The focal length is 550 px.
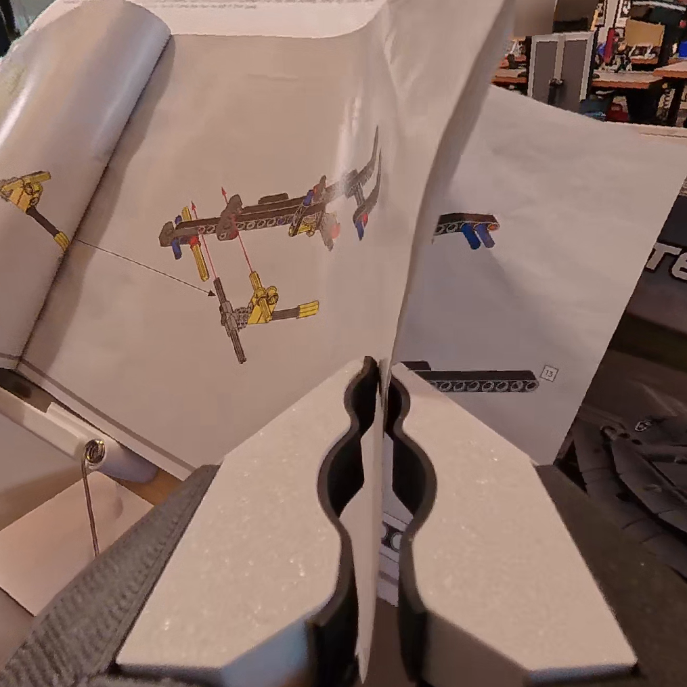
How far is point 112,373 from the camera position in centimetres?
25.1

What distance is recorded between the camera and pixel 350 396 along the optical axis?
0.115 meters

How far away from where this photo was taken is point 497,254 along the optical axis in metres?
0.197

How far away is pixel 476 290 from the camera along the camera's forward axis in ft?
0.643

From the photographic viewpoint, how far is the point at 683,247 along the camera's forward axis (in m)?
0.238

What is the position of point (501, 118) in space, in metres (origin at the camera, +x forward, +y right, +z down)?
(0.217, 0.061, -0.083)

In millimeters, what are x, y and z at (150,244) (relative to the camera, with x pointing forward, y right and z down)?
(265, -87, -42)

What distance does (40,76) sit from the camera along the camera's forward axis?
1.026ft

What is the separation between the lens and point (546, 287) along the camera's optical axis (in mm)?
188

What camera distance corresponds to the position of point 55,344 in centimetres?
27.7

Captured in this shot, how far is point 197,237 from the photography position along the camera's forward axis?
0.252 meters

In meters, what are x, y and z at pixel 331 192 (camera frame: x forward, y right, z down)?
(0.227, -0.004, -0.057)

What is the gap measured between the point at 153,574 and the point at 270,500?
2.0cm
